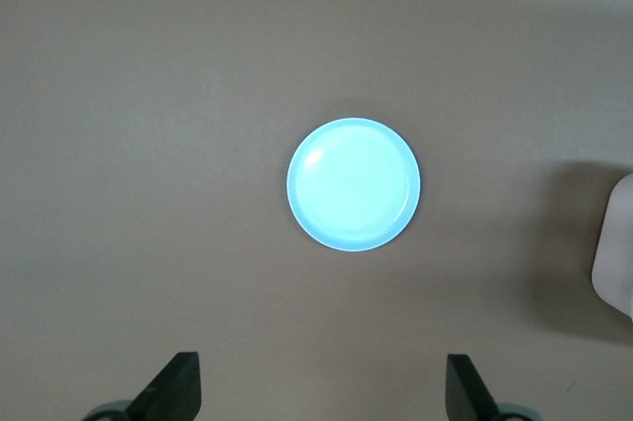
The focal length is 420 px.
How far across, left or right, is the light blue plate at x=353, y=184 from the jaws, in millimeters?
right: 16

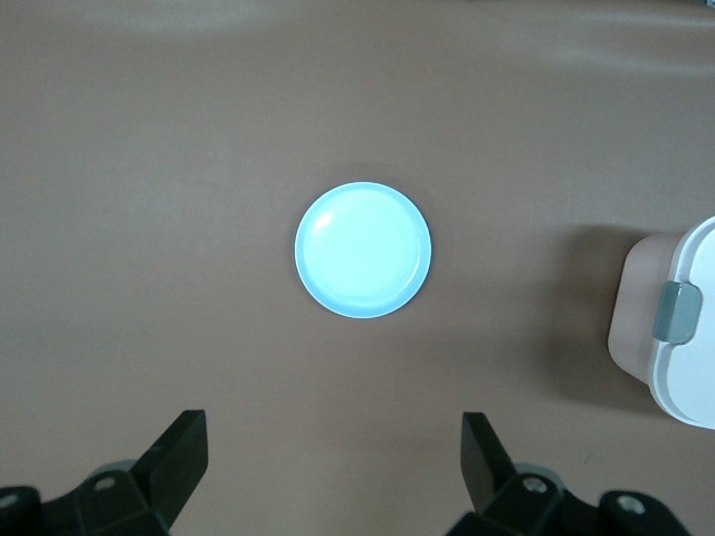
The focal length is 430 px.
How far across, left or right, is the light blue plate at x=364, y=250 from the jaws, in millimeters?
right: 15

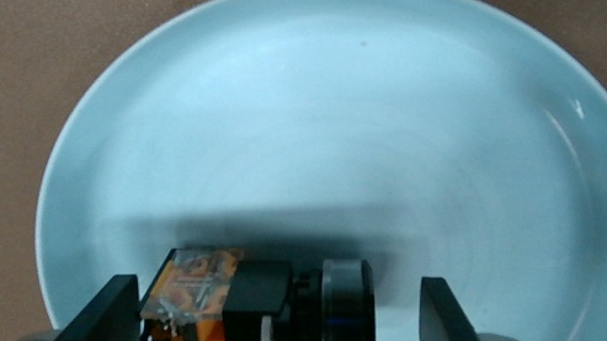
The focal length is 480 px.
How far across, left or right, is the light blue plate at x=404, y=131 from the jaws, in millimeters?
right: 38

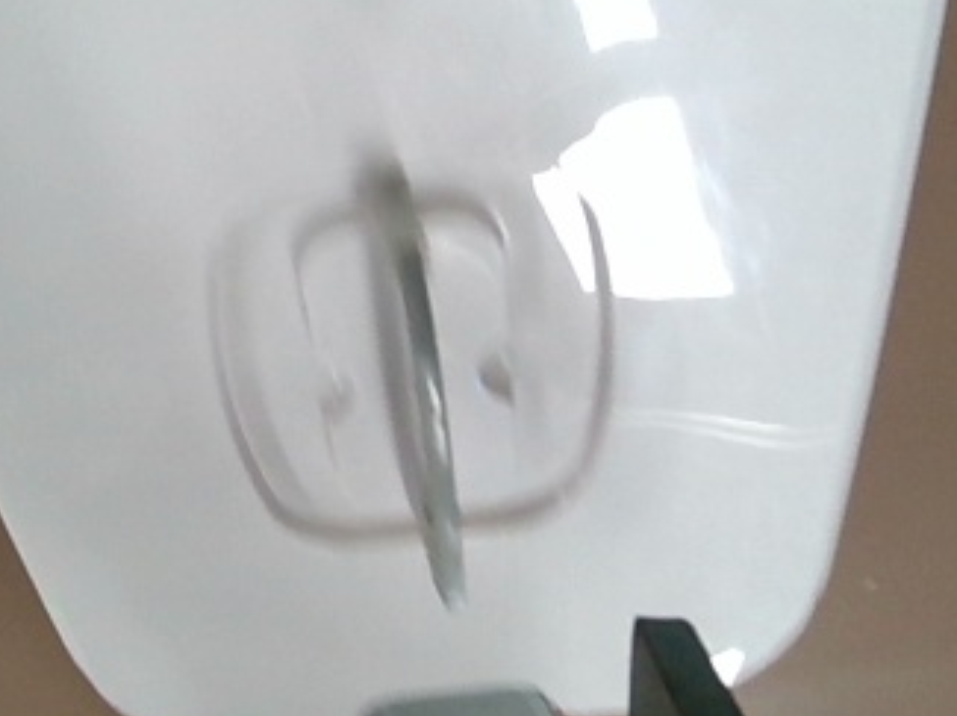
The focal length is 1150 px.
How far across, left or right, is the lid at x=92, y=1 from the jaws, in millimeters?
left: 43

